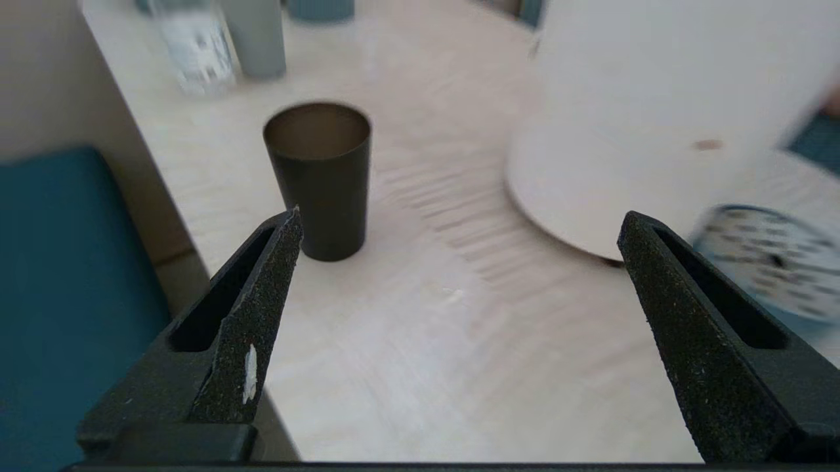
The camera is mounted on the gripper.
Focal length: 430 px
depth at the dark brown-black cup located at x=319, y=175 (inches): 12
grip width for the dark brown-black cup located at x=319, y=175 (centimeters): 7
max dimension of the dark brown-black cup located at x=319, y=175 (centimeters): 13
